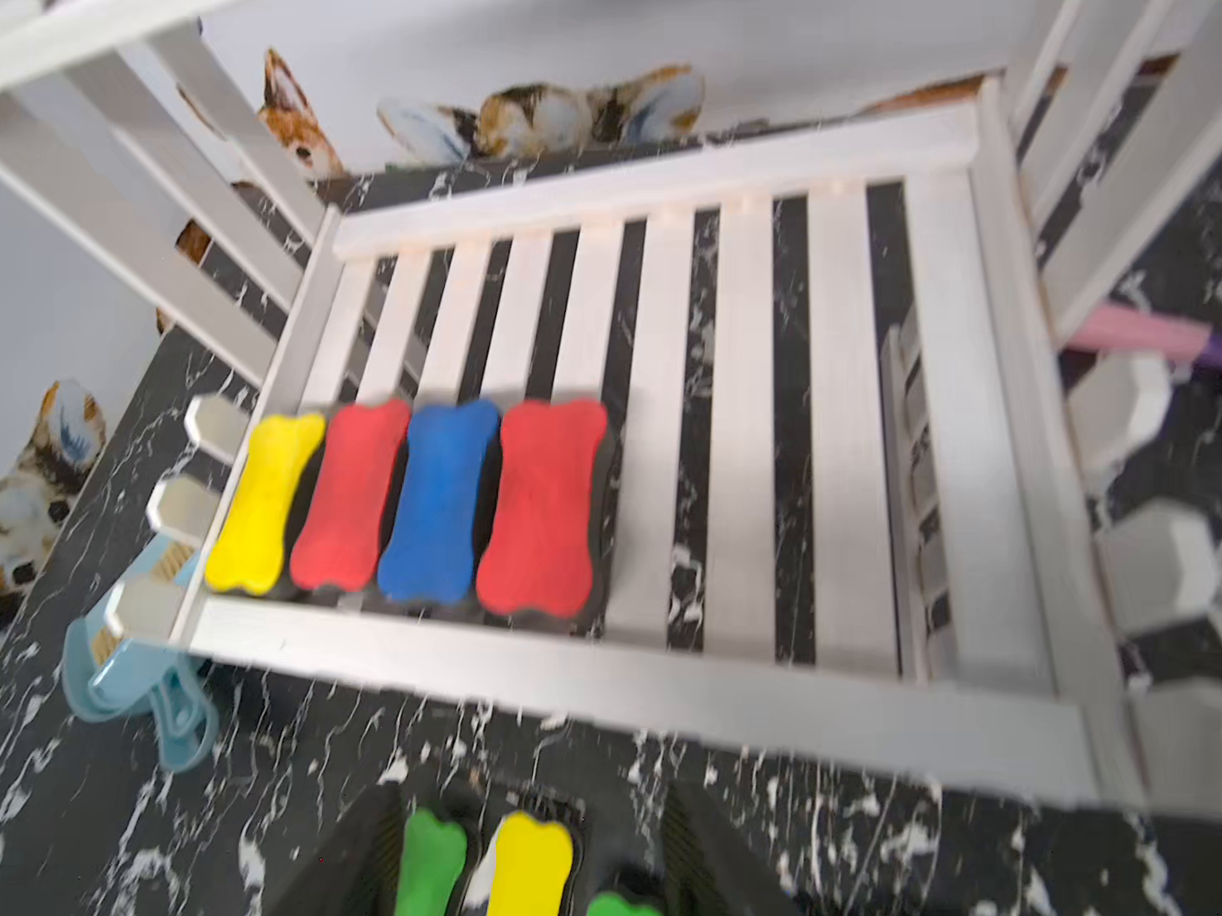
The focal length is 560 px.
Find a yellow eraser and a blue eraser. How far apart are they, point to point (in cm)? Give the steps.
Yellow eraser: pixel (245, 563), depth ~ 21.2 cm
Blue eraser: pixel (427, 560), depth ~ 18.7 cm
Offset in the image plane ~ 7.4 cm
Depth offset = 21.2 - 18.7 = 2.5 cm
Distance = sqrt(offset in the image plane**2 + depth offset**2) = sqrt(7.4**2 + 2.5**2) = 7.8 cm
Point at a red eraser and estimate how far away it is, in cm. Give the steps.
Pixel: (339, 539)
Edges: (326, 586), (376, 406)
Size in the image = sqrt((376 - 326)**2 + (586 - 406)**2) = 187 px
Actual size ~ 6.8 cm
Depth = focal length * actual size / size in the image = 560 * 6.8 / 187 = 20.4 cm
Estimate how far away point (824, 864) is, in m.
0.244
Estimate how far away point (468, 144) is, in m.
0.532
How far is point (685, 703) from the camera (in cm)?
15.2
